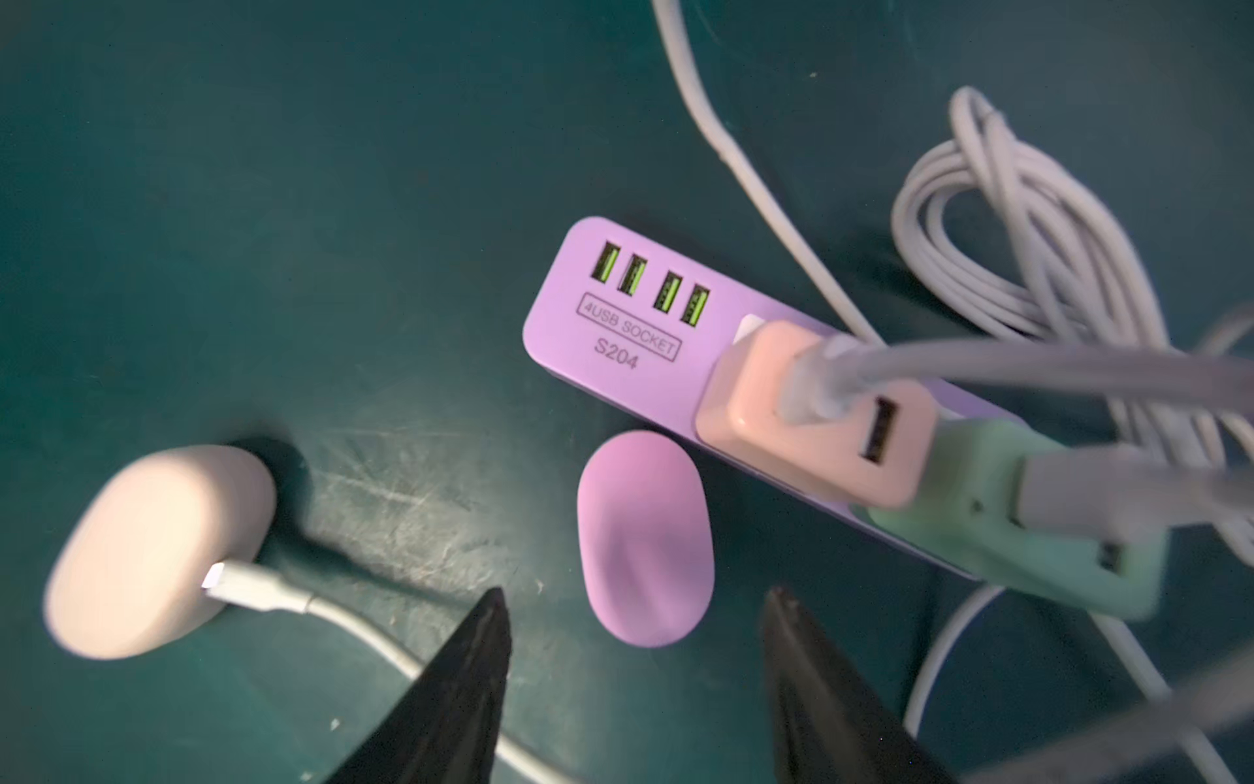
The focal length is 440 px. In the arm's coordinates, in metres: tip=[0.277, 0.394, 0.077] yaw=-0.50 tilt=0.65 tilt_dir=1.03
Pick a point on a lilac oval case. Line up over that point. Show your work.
Lilac oval case: pixel (644, 529)
Going straight down, the gripper lands at: (626, 573)
Error right in the image: about 0.005 m
Error up in the image: about 0.012 m
Image right, in the arm's axes = (cos(yaw), sin(yaw)) = (cos(-0.50), sin(-0.50)) = (0.878, -0.479)
Image up, in the arm's axes = (-sin(yaw), cos(yaw)) = (0.479, 0.878)
Move = error right * image right + error up * image up = 0.005 * (0.878, -0.479) + 0.012 * (0.479, 0.878) = (0.010, 0.008) m
New position = tip + move = (0.277, 0.394) + (0.010, 0.008) = (0.287, 0.402) m
Distance to move = sqrt(0.010^2 + 0.008^2) = 0.013 m
Already lined up (within 0.02 m)? 0.013 < 0.02, so yes
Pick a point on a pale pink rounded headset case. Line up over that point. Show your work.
Pale pink rounded headset case: pixel (149, 543)
Going straight down, the gripper lands at: (626, 573)
Error right in the image: about -0.140 m
Error up in the image: about 0.007 m
Image right, in the arm's axes = (cos(yaw), sin(yaw)) = (cos(-0.50), sin(-0.50)) = (0.878, -0.479)
Image up, in the arm's axes = (-sin(yaw), cos(yaw)) = (0.479, 0.878)
Move = error right * image right + error up * image up = -0.140 * (0.878, -0.479) + 0.007 * (0.479, 0.878) = (-0.120, 0.073) m
New position = tip + move = (0.277, 0.394) + (-0.120, 0.073) = (0.157, 0.467) m
Distance to move = sqrt((-0.120)^2 + 0.073^2) = 0.140 m
Already lined up (within 0.02 m)? 0.140 >= 0.02, so no
